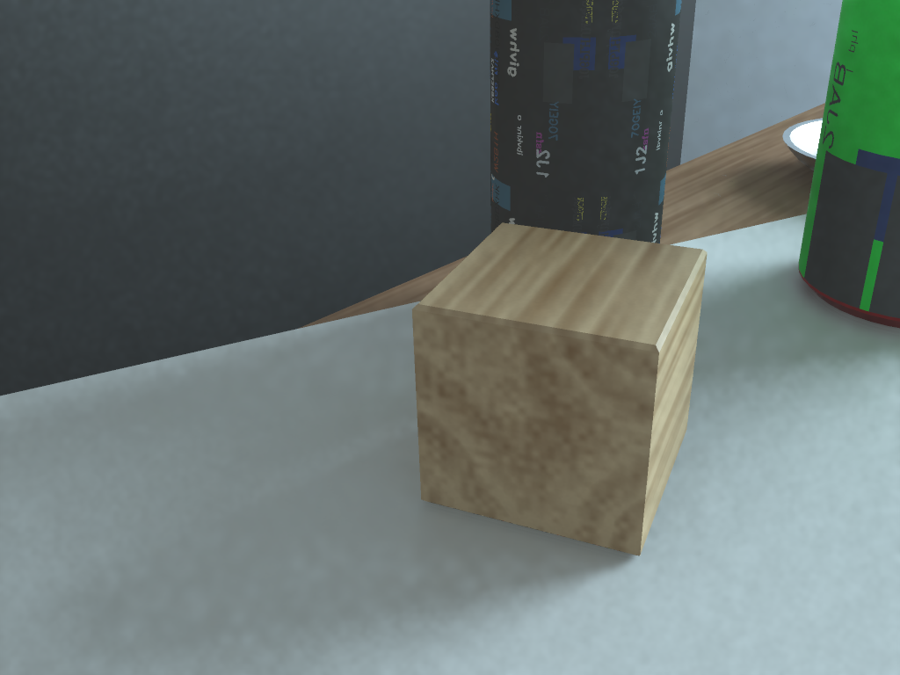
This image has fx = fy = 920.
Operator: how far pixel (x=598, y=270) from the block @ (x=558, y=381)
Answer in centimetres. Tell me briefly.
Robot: The 3D distance between pixel (x=598, y=270) and the block @ (x=558, y=381) comes to 3.1 cm.
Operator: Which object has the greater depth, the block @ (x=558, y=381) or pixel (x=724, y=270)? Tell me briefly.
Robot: When the block @ (x=558, y=381) and pixel (x=724, y=270) are compared by camera distance, the farther is pixel (x=724, y=270).
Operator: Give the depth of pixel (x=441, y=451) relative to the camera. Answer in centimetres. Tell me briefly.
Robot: Seen from the camera, pixel (x=441, y=451) lies at a depth of 19.7 cm.
